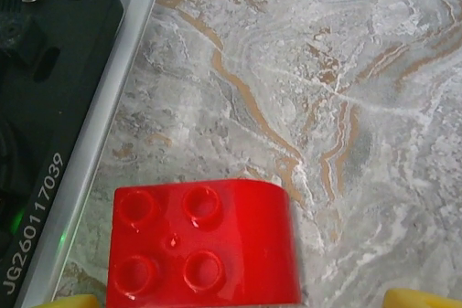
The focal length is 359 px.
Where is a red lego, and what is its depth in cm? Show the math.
Location: (201, 246)
Edges: (110, 250), (294, 239)
Apparent span = √((294 − 110)² + (250 − 239)²) = 184 px
Actual span ≈ 4.8 cm
Depth = focal length × actual span ÷ apparent span = 359 × 4.8 ÷ 184 = 9.4 cm
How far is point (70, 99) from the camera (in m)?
0.121
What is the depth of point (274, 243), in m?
0.091
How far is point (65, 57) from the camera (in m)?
0.127
